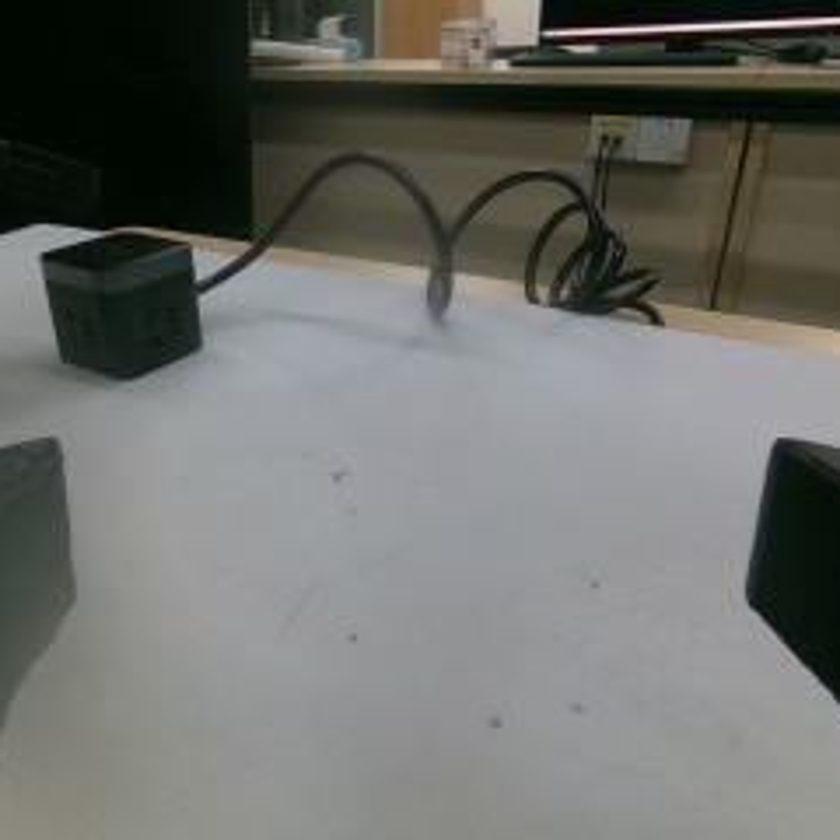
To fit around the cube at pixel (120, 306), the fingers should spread 7.0 centimeters.
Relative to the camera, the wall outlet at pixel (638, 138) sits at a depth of 135.0 centimeters.
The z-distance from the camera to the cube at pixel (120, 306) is 36.0 centimeters.
